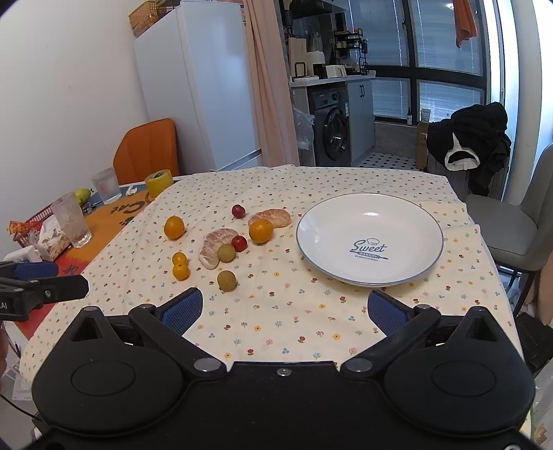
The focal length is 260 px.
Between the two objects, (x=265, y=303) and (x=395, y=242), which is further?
(x=395, y=242)

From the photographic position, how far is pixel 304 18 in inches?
80.66

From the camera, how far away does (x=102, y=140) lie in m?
1.09

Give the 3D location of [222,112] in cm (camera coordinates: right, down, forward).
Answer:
(-28.9, -54.2, 109.8)

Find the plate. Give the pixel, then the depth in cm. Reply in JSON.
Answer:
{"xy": [408, 215], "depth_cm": 37.2}

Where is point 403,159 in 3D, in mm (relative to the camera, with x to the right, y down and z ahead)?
(1280, -749, 2500)

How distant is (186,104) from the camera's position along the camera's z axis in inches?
40.85

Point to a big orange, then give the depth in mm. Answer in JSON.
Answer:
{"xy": [174, 227], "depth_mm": 436}

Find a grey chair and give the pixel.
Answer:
(518, 225)

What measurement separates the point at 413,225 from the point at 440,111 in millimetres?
2599

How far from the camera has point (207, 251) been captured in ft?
1.25

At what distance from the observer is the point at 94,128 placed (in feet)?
3.39

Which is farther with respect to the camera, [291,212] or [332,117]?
[332,117]

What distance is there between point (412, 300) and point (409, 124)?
2.69 metres

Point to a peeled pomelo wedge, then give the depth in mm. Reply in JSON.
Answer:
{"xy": [212, 249], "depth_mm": 387}

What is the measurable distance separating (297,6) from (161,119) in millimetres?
1368

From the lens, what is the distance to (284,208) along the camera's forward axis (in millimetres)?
479

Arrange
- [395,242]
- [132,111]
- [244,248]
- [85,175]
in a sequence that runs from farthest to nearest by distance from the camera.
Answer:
1. [132,111]
2. [85,175]
3. [244,248]
4. [395,242]

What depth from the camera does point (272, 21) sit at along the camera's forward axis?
1.05m

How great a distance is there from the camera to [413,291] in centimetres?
28.2

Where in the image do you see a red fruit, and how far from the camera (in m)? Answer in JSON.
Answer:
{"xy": [239, 243], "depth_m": 0.391}

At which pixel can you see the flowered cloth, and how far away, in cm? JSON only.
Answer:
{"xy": [294, 318], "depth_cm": 28.0}

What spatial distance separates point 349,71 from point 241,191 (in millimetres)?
2326
